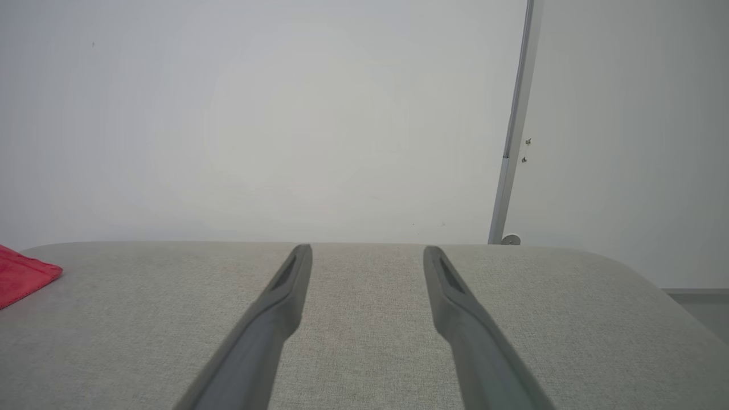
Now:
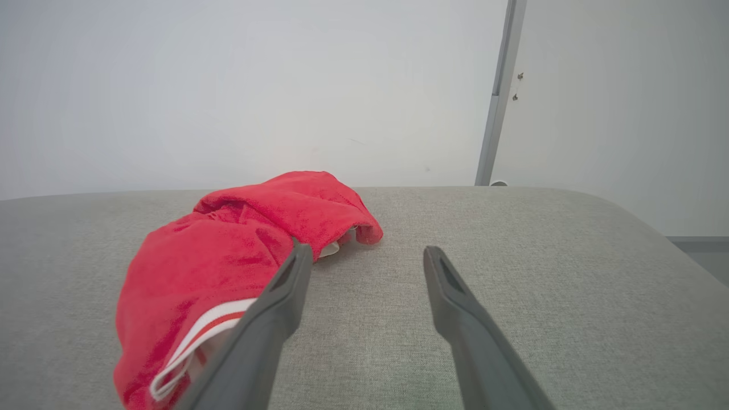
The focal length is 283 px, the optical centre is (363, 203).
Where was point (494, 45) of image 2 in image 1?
[502, 117]
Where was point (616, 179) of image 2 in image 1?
[626, 233]
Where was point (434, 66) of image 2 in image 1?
[448, 135]
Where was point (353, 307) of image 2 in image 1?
[387, 370]
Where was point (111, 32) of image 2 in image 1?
[168, 104]
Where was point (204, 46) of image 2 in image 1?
[247, 117]
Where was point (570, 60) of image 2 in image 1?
[573, 127]
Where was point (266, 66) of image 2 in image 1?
[300, 135]
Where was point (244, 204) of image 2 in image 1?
hidden
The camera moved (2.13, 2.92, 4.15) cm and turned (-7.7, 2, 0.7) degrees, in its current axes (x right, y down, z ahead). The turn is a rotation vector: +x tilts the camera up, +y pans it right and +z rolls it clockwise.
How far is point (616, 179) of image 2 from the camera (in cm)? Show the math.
In image 1: (626, 233)
Lens distortion: too large to triangulate
Depth ≈ 60.2 cm
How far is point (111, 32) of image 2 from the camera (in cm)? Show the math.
In image 1: (168, 104)
Lens distortion: too large to triangulate
Depth ≈ 42.8 cm
